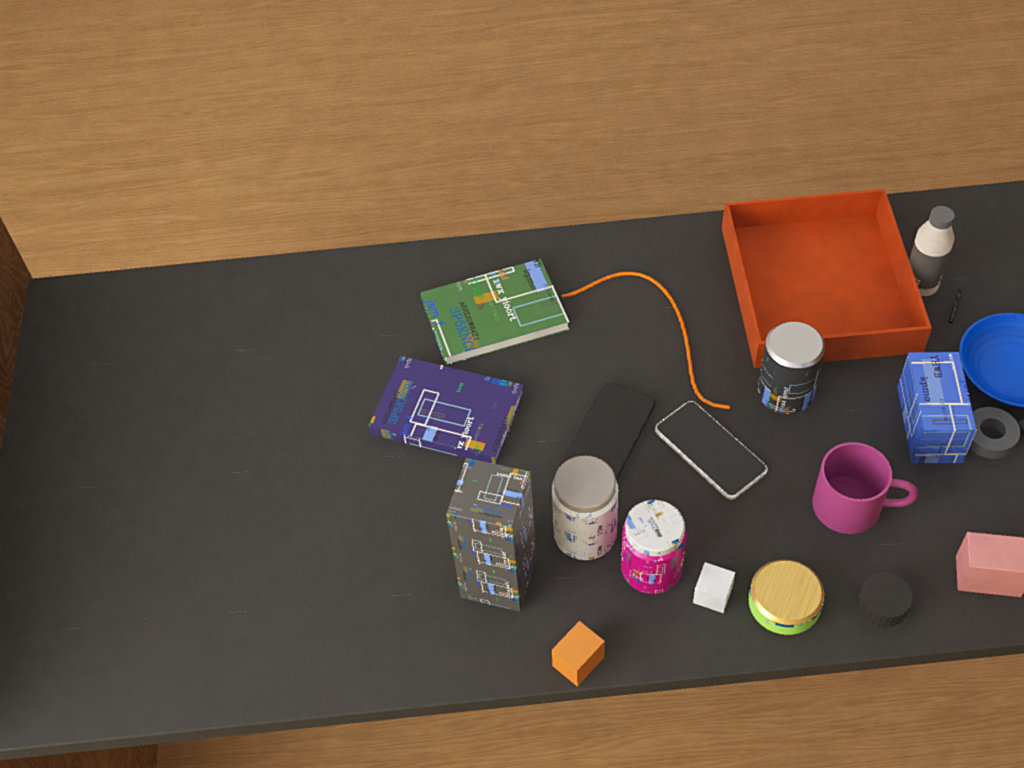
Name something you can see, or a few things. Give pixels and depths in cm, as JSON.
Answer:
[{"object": "can", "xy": [790, 367], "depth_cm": 165.3}, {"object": "box", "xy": [492, 533], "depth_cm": 144.9}]

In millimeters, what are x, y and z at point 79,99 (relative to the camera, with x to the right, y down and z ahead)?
(-1102, -725, 3378)

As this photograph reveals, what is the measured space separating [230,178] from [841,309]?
5.935 ft

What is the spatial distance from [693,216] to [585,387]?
347mm

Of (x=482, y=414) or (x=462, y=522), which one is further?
(x=482, y=414)

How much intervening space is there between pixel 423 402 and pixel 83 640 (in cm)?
51.5

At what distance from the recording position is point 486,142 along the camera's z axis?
3.219m

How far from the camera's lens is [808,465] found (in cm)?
169.2

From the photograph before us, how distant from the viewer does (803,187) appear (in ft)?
10.116

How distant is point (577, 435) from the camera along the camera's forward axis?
1726mm

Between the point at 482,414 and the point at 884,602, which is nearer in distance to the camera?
the point at 884,602

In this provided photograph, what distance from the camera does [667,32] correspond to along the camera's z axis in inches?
134.72

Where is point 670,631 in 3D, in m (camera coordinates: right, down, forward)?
(0.187, 0.293, 1.568)

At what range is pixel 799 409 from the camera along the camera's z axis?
173.0 centimetres

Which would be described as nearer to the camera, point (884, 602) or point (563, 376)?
point (884, 602)

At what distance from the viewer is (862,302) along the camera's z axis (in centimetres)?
183.8

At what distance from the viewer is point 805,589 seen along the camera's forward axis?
5.096 ft

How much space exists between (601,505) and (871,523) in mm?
352
